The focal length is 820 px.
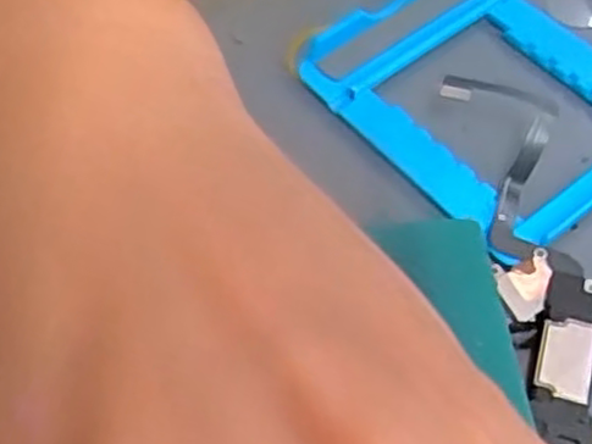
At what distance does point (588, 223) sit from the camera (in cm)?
21.0

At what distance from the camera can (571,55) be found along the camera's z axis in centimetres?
23.5

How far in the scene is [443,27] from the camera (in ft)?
0.788

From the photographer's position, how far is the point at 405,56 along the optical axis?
23.4cm

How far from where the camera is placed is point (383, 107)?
22.6cm

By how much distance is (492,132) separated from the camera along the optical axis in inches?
9.08

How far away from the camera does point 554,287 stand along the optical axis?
0.650 feet

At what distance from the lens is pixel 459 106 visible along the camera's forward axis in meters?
0.228
